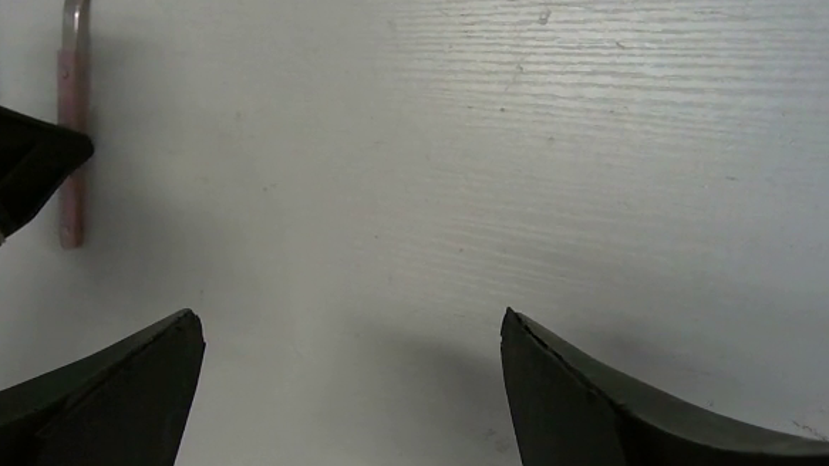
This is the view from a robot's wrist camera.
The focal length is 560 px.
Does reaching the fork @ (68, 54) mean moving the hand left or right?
Left for the fork @ (68, 54).
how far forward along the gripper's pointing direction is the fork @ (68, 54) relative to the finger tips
Roughly 0.211m ahead of the tips.
